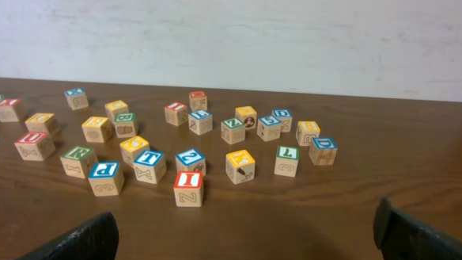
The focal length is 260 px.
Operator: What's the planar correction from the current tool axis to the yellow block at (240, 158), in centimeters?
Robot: left 0.4 centimeters; down 9.0 centimeters
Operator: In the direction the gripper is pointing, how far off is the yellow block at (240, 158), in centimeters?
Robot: 22.5 centimeters
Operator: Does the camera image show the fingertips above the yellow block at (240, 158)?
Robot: no
